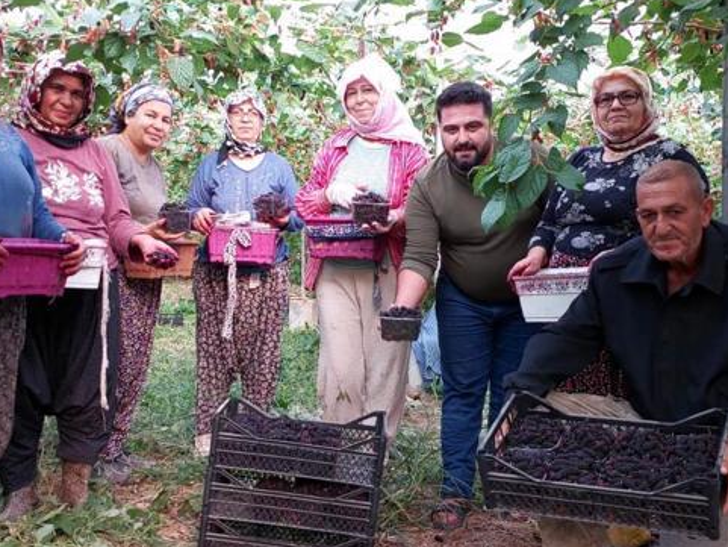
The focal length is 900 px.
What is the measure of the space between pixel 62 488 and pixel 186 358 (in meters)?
3.55

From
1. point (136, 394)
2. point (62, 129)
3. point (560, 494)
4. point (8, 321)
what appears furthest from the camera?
point (136, 394)

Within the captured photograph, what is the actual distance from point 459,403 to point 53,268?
1.48 m

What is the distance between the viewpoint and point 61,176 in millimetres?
3057

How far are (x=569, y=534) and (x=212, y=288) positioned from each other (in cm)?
194

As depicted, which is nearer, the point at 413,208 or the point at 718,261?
the point at 718,261

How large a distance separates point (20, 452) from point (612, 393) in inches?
75.6

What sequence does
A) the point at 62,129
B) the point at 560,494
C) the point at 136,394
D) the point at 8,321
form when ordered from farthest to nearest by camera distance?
1. the point at 136,394
2. the point at 62,129
3. the point at 8,321
4. the point at 560,494

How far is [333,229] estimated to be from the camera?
3383 mm

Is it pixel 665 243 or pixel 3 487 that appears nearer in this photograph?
pixel 665 243

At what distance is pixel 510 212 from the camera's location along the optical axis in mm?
2123

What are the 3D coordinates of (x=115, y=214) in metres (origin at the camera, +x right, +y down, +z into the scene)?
(-0.90, -0.21, 3.26)

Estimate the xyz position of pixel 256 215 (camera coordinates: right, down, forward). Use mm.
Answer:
(-443, -237, 3717)

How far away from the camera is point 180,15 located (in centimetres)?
377

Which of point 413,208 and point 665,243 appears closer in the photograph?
point 665,243

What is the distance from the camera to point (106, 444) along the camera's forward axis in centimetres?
334

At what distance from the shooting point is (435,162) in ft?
10.7

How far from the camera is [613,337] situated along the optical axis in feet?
8.11

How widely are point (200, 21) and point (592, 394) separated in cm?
234

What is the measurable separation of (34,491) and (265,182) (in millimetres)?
1548

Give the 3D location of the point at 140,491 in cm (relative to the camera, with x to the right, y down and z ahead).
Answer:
(-86, 83, 344)

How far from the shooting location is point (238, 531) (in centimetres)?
275

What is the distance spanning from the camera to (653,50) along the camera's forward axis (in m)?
2.91
